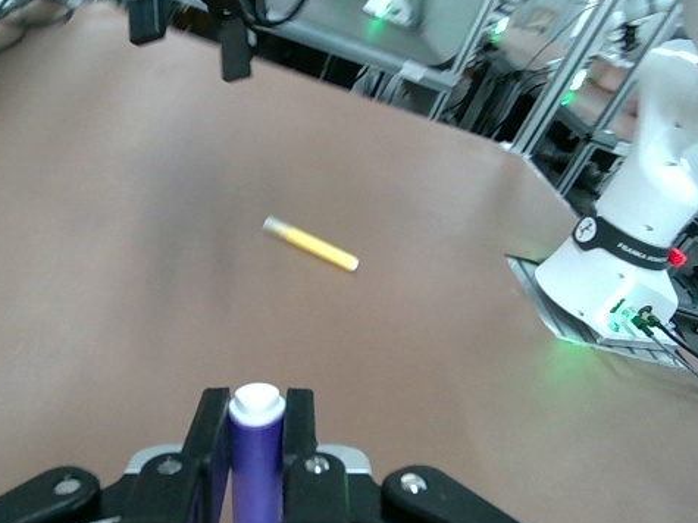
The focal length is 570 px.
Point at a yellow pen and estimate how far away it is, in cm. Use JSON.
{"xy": [312, 244], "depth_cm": 74.5}
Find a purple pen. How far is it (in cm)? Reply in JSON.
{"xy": [254, 473], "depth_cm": 14.8}
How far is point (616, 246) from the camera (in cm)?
76.7
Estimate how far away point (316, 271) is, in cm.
71.3
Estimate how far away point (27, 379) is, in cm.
44.9
